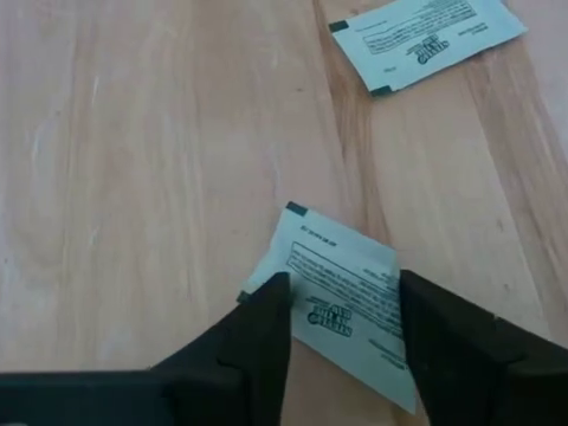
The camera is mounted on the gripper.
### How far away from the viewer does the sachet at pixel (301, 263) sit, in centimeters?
9.6 cm.

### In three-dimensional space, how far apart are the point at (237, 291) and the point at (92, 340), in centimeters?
3.7 cm.

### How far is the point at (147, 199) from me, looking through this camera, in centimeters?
10.6 cm.

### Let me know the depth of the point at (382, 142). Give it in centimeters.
10.0 cm.

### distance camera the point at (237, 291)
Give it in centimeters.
9.6 cm.

